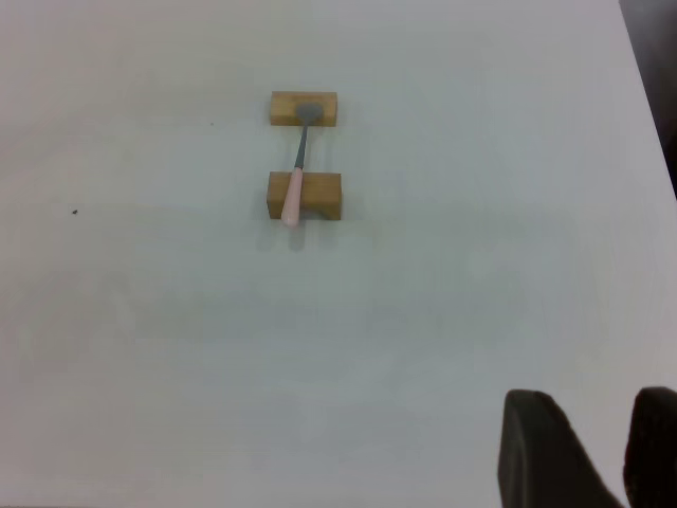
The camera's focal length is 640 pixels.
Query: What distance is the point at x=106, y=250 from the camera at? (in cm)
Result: approx. 53.9 centimeters
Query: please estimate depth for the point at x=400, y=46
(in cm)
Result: approx. 66.6 centimeters
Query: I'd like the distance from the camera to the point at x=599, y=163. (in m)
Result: approx. 0.588 meters
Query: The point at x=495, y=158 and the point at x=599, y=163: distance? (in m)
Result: approx. 0.093 meters
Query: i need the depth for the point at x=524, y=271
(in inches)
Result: approx. 20.9 inches
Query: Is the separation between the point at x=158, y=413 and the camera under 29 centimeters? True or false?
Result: false
